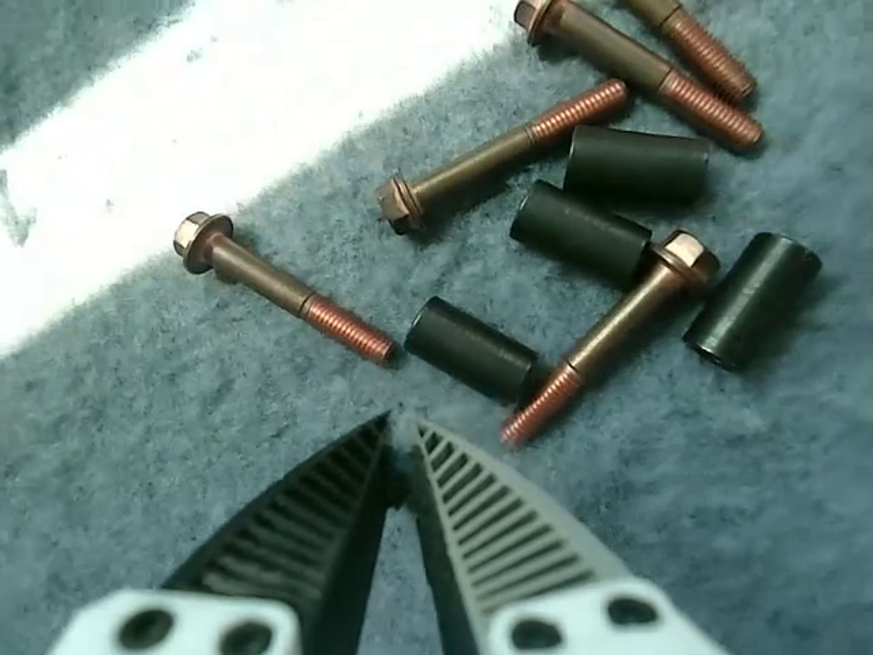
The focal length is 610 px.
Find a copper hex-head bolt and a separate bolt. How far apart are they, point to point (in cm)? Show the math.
Copper hex-head bolt: pixel (205, 242), depth ≈ 18.7 cm
Separate bolt: pixel (404, 201), depth ≈ 17.0 cm
Gap in the image plane ≈ 6.2 cm
Depth gap = 18.7 - 17.0 = 1.7 cm
Total distance = sqrt(gap in the image plane^2 + depth gap^2) = sqrt(6.2^2 + 1.7^2) = 6.4 cm
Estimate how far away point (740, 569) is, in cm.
16.4
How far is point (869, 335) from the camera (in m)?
0.159
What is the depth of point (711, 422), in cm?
16.7
